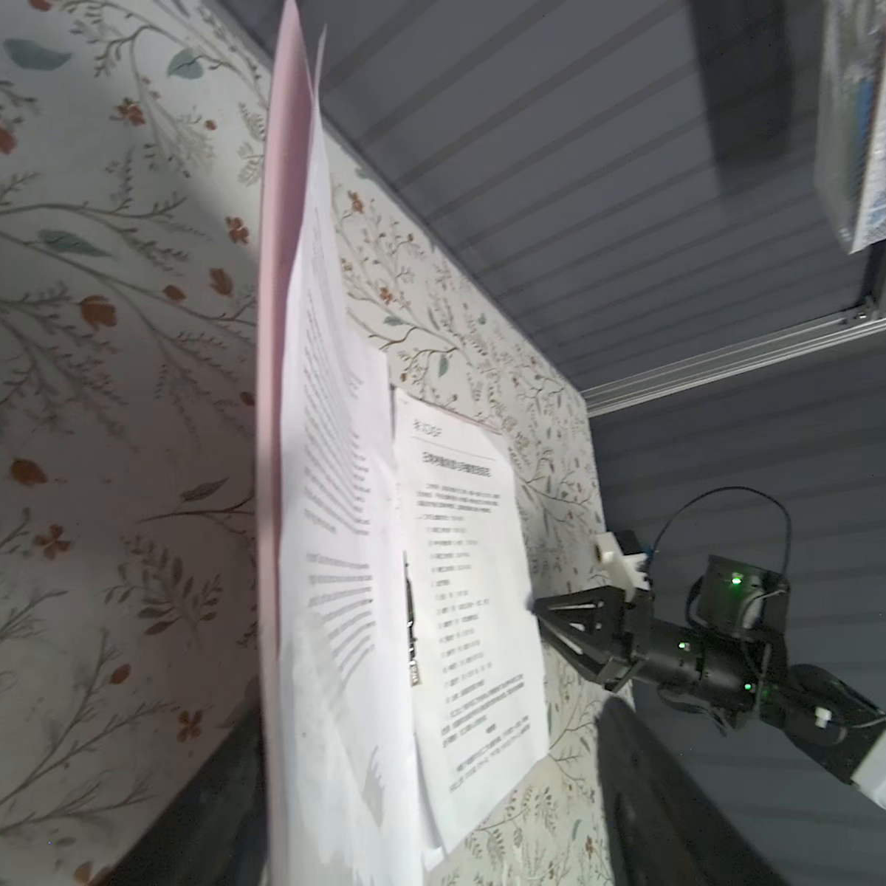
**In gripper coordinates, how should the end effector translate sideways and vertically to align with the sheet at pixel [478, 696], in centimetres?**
right 3.7 cm, down 26.5 cm

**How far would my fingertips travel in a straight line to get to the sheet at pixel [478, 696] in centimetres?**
approx 34.3 cm

